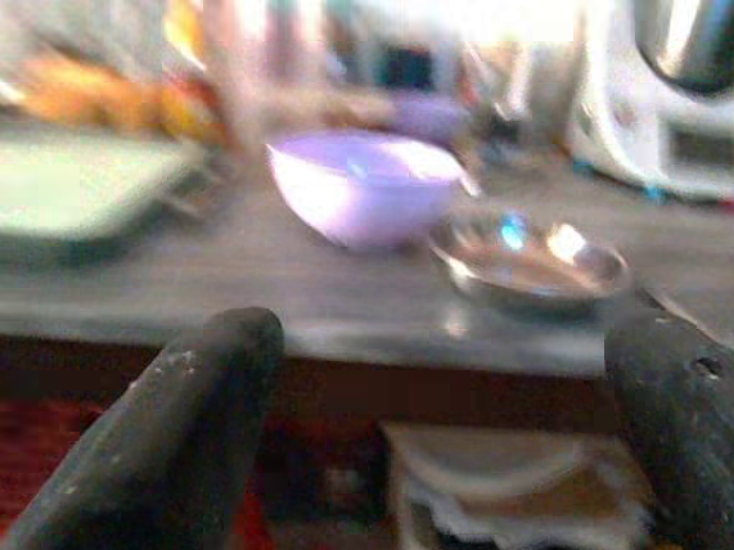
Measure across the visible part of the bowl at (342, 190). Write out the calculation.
True span ≈ 12.2 cm
Edge pixels: (280, 190), (453, 190)
Span in the image = 453 − 280 = 173 px
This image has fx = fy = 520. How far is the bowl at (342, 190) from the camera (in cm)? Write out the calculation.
Depth = focal length × true span / span in the image = 520 × 12.2 / 173 = 36.7 cm
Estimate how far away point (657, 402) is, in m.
0.079
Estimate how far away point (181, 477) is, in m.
0.061
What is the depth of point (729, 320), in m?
0.344
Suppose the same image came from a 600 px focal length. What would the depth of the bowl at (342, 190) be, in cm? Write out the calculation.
Depth = focal length × true span / span in the image = 600 × 12.2 / 173 = 42.3 cm
